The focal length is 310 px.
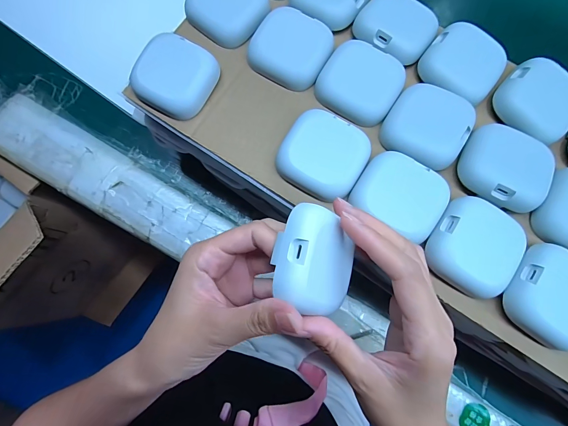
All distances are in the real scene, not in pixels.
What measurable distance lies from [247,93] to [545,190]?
252 mm

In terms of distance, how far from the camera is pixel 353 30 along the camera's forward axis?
0.279m

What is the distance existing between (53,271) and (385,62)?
1.999 ft

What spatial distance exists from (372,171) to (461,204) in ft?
0.235

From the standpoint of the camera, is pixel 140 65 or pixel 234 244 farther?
pixel 140 65

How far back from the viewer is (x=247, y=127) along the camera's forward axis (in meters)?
0.265

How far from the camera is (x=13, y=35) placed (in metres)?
0.424

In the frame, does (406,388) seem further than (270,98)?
No

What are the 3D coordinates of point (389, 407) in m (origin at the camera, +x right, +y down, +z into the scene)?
(0.062, 0.114, 0.180)

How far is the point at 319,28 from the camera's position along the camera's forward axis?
266 millimetres

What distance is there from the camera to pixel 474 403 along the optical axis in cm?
33.1

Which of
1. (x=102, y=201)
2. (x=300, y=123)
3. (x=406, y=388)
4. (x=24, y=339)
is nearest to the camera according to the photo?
(x=406, y=388)

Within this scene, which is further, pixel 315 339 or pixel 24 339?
pixel 24 339

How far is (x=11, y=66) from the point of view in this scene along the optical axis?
1.342 ft

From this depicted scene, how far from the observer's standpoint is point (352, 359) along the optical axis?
184mm

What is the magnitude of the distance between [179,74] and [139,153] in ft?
0.567

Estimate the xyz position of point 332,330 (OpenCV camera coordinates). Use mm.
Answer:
(29, 70, 184)

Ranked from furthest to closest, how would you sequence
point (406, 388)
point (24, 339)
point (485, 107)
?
point (24, 339) > point (485, 107) > point (406, 388)

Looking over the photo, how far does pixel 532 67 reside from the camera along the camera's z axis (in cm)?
25.4

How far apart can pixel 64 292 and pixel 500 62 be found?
0.757 metres

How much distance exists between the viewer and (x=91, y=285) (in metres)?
0.666

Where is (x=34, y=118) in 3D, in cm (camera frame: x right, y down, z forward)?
(-31.7, -12.0, 38.9)

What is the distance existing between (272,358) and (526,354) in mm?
333
